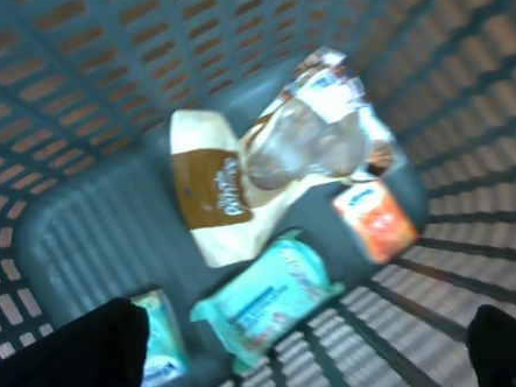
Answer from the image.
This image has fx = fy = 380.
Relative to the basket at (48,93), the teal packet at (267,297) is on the right in the image.
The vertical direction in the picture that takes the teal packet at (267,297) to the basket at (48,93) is up.
